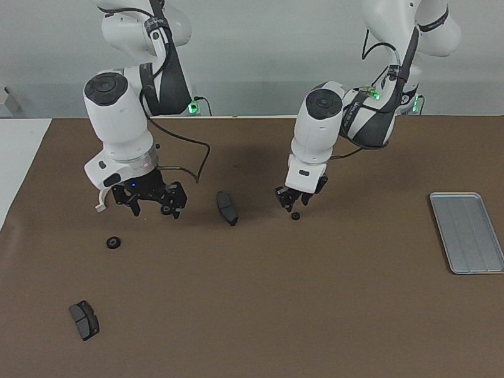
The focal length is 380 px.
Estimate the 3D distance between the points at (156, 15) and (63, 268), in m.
0.629
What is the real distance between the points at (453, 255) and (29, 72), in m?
1.954
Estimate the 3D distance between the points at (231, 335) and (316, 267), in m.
0.253
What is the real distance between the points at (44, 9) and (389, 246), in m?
1.630
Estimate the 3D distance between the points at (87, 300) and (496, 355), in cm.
91.7
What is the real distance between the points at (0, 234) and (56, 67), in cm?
110.3
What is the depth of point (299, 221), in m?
1.018
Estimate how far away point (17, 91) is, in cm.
186.8
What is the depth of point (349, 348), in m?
0.832
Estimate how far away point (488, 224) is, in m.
1.018
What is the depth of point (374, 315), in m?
0.874
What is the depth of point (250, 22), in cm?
164.3
